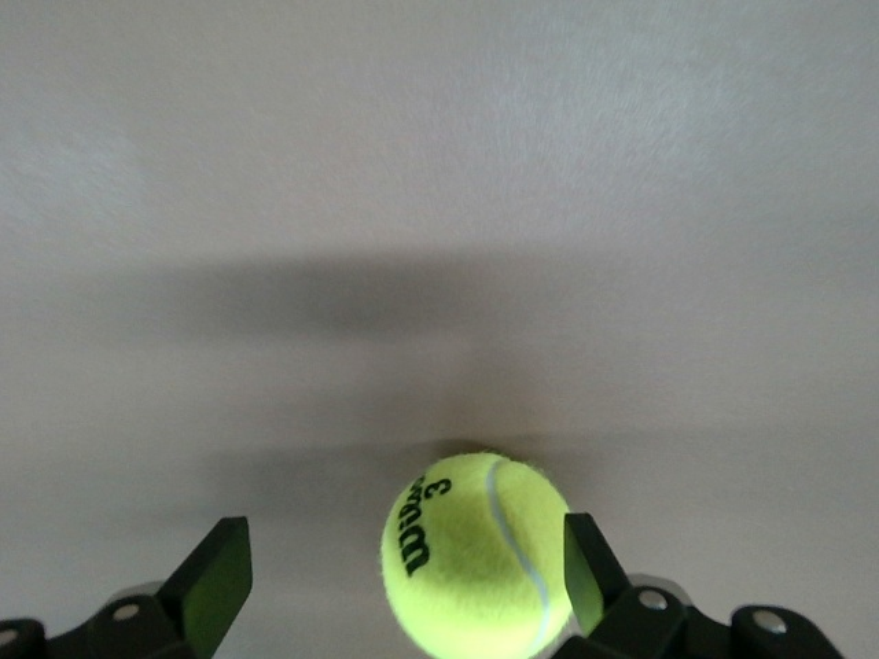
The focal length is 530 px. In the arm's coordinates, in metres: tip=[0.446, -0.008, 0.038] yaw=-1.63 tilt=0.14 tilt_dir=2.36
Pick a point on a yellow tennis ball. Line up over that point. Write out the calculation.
Yellow tennis ball: at (477, 553)
Going straight down, the gripper lands at: (409, 516)
Gap right in the image: about 0.022 m
Gap up in the image: about -0.004 m
Image right, in the arm's axes = (cos(yaw), sin(yaw)) = (cos(-1.63), sin(-1.63)) = (-0.059, -0.998)
Image up, in the arm's axes = (-sin(yaw), cos(yaw)) = (0.998, -0.059)
Move = gap right * image right + gap up * image up = 0.022 * (-0.059, -0.998) + (-0.004) * (0.998, -0.059) = (-0.005, -0.022) m
Target = tip + move = (0.446, -0.008) + (-0.005, -0.022) = (0.441, -0.030) m
Length of the move = sqrt((-0.005)^2 + (-0.022)^2) = 0.023 m
Already lined up (within 0.02 m)? 0.023 >= 0.02, so no
